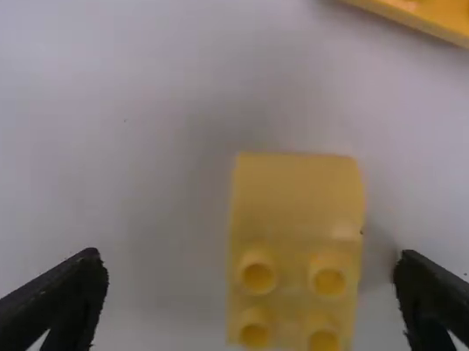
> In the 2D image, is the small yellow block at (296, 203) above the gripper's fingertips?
yes
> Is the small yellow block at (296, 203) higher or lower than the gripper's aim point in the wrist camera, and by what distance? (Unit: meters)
up by 0.026 m
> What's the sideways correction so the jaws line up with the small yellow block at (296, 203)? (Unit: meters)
right by 0.011 m
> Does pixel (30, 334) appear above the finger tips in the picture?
no
